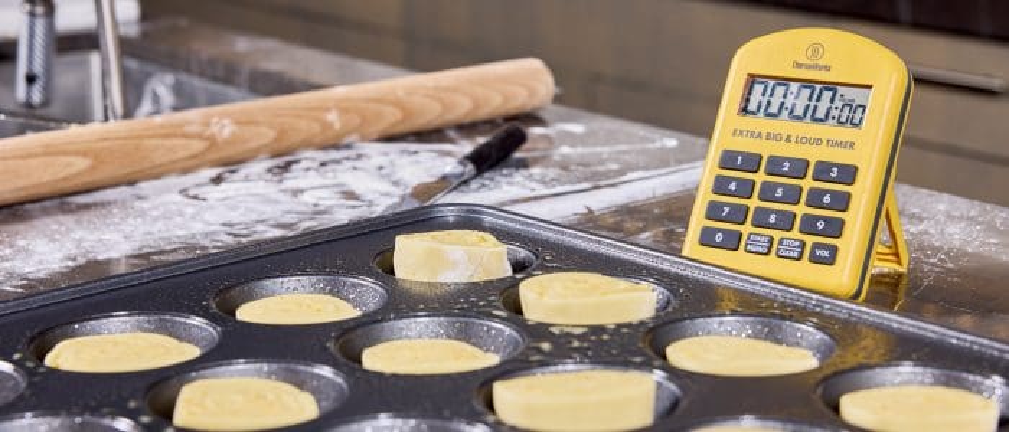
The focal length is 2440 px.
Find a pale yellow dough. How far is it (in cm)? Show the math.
Location: (118, 352)
Edge pixels: (46, 356), (199, 349)
Span in the image = √((199 - 46)² + (356 - 349)²) = 153 px
True span ≈ 6.0 cm
Distance = focal length · true span / span in the image = 2440 · 6.0 / 153 = 95.7 cm
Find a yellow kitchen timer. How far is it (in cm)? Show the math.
Location: (805, 162)
Edge pixels: (781, 280), (830, 29)
Span in the image = √((830 - 781)² + (280 - 29)²) = 256 px
True span ≈ 11.2 cm
Distance = focal length · true span / span in the image = 2440 · 11.2 / 256 = 106.8 cm
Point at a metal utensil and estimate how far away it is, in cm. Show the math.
Location: (464, 169)
Edge pixels: (382, 212), (523, 131)
Span in the image = √((523 - 382)² + (212 - 131)²) = 163 px
True span ≈ 8.8 cm
Distance = focal length · true span / span in the image = 2440 · 8.8 / 163 = 131.7 cm
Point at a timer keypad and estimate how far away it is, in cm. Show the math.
Location: (774, 213)
Edge pixels: (708, 205), (846, 208)
Span in the image = √((846 - 708)² + (208 - 205)²) = 138 px
True span ≈ 6.1 cm
Distance = focal length · true span / span in the image = 2440 · 6.1 / 138 = 107.9 cm
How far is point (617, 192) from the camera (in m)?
1.288
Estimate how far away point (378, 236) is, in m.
1.092
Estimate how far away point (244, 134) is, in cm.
133.8
